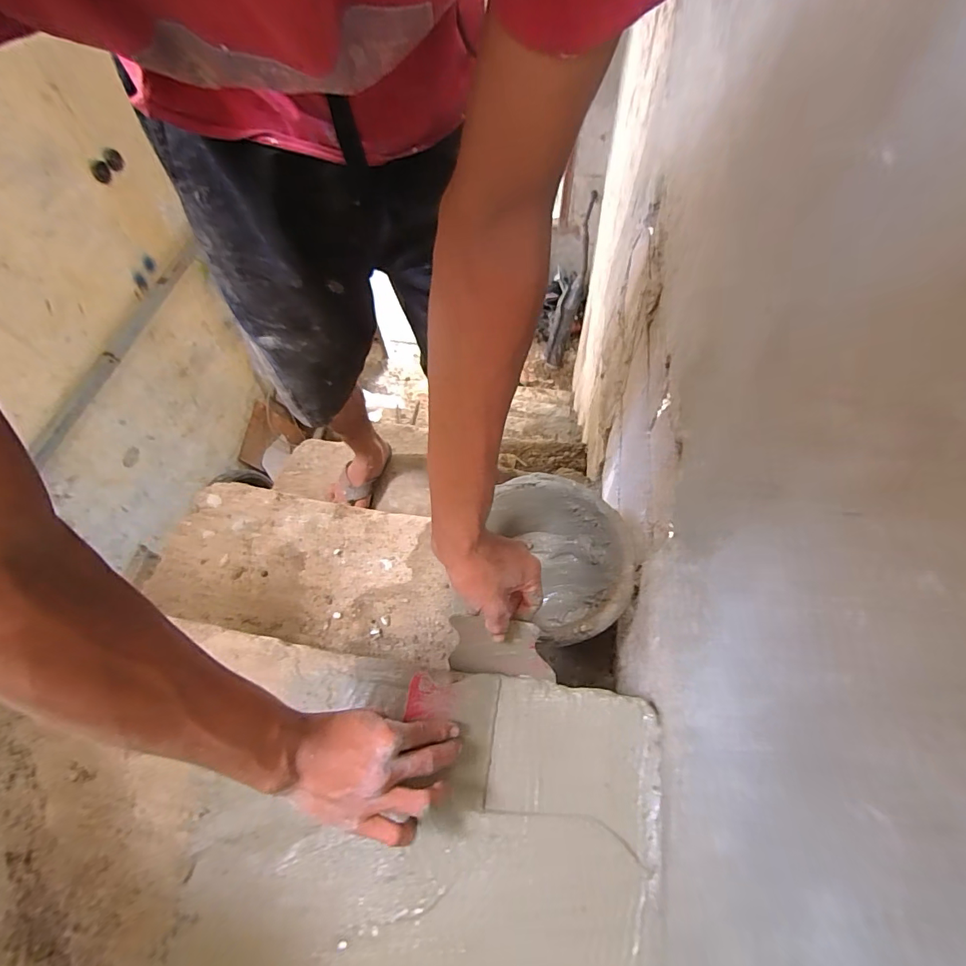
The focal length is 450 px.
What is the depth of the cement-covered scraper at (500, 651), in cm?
49.8
